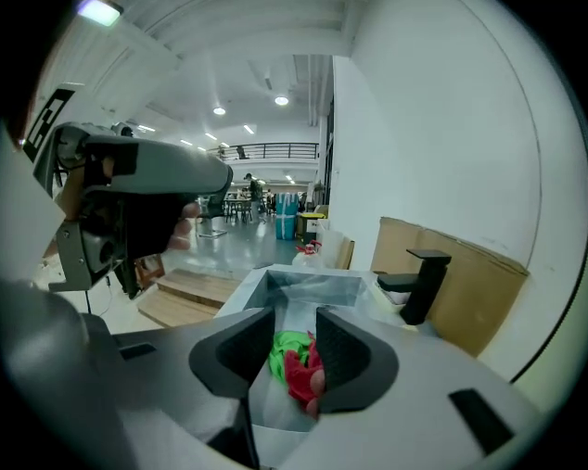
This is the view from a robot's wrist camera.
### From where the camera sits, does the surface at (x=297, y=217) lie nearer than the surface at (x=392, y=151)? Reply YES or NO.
NO

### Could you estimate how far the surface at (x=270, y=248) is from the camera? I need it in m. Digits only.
2.30

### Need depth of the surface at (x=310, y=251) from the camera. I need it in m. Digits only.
1.02

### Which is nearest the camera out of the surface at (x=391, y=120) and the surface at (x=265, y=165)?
surface at (x=391, y=120)

